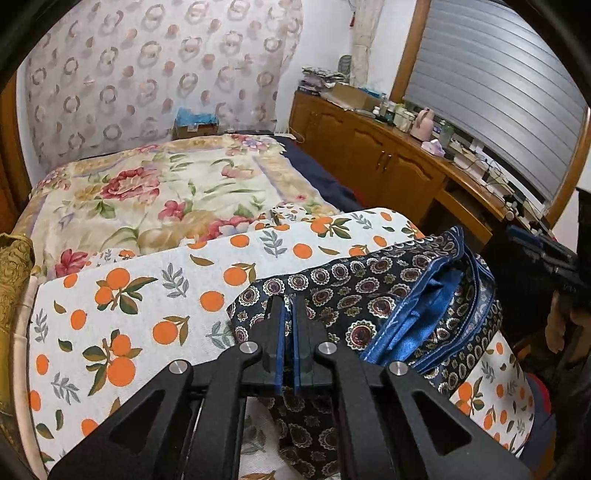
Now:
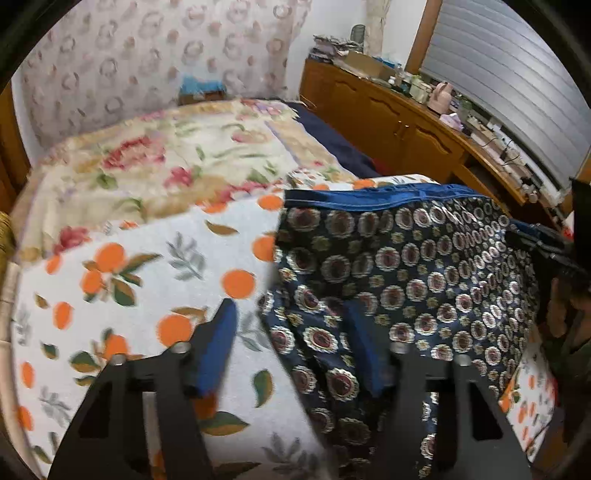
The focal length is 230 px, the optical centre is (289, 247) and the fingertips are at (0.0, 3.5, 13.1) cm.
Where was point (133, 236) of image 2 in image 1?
[135, 264]
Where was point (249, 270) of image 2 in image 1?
[220, 291]
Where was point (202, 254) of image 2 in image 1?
[186, 279]
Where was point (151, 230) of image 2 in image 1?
[148, 260]
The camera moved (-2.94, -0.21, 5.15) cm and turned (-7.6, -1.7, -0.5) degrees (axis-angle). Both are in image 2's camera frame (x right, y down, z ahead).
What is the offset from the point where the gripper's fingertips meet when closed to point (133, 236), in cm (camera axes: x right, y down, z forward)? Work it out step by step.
Same point in image 1: (135, 264)
Lens distortion: too large to triangulate
Estimated depth ~ 14.0 cm
Right of the camera ~ -11.5 cm
Down from the camera ~ -0.8 cm
Offset = (right, down, depth) - fingertips = (-11.5, -0.8, 14.0) - (0.0, 3.5, 13.1) = (-11.5, -4.3, 0.9) cm
Between the fingers? no
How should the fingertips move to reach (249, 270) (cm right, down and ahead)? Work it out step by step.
Same point in image 1: (220, 291)
Lens distortion: too large to triangulate
Estimated depth ~ 15.0 cm
Right of the camera = (x - centre x) * depth / focal length = (249 - 289) * 15.0 / 230 = -2.6 cm
Down from the camera = (y - centre y) * depth / focal length = (270 - 247) * 15.0 / 230 = 1.5 cm
Offset = (right, down, depth) - fingertips = (-2.6, 1.5, 15.0) - (0.0, 3.5, 13.1) = (-2.6, -2.0, 1.9) cm
Between the fingers? no
